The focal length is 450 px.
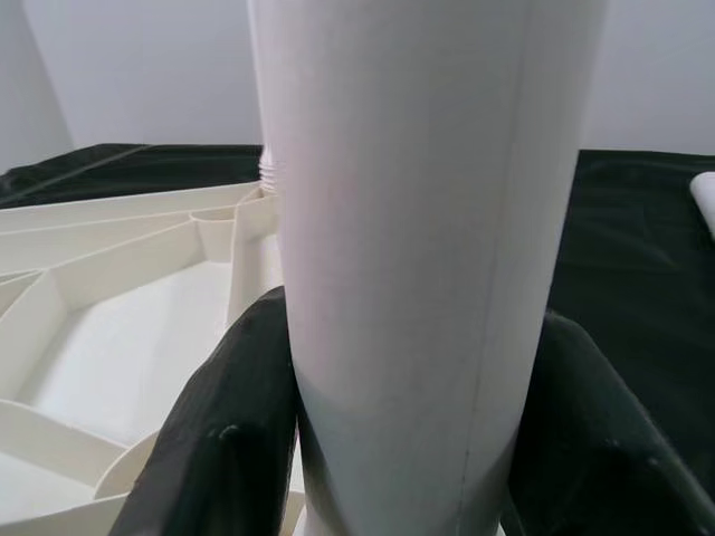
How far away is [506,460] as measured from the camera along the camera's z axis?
6.6cm

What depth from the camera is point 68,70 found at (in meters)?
0.811

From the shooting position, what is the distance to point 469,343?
0.177ft

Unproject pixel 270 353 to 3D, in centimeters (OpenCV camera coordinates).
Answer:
(-1.3, 1.3, 6.6)

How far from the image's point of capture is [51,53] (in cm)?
80.7

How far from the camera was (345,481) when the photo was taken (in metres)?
0.065

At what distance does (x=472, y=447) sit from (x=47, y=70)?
102.3 cm

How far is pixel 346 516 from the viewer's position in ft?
0.224

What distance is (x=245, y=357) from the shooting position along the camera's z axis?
6.5cm

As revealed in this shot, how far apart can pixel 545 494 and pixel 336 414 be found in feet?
0.102

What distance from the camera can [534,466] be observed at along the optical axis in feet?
0.211

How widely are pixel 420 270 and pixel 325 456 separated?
0.033 m

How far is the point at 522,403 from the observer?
0.206 feet

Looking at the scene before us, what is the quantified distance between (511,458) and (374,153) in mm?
50

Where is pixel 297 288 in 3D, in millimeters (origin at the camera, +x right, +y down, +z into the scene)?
(-8, 3, 58)

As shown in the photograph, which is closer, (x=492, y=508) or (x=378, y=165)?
(x=378, y=165)

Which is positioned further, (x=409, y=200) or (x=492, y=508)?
(x=492, y=508)

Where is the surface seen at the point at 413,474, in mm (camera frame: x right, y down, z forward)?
(8, 29, 61)
